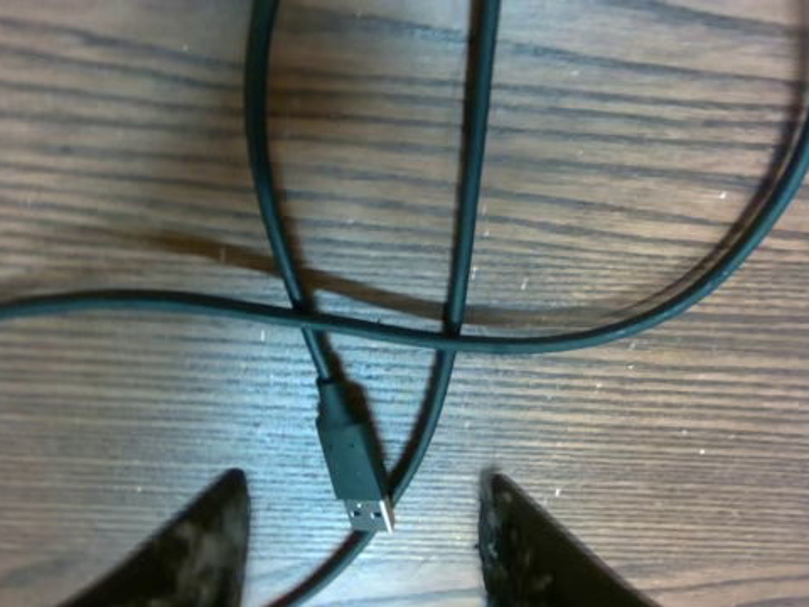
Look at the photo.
how far the small USB plug at (x=346, y=437) from gripper fingers
=> roughly 4.5 cm
